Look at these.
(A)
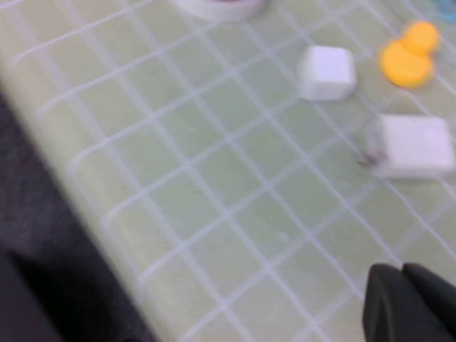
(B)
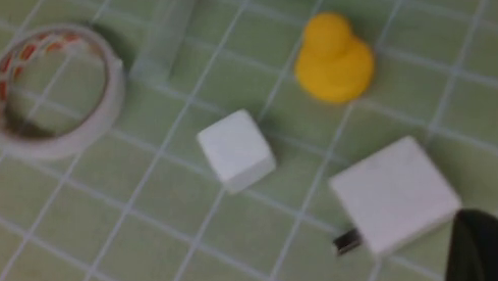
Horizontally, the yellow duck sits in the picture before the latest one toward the right.
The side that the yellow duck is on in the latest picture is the right.
